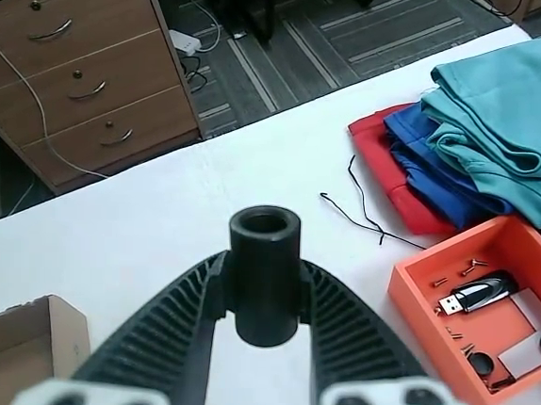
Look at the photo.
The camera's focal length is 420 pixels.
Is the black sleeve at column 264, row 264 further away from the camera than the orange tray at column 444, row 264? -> No
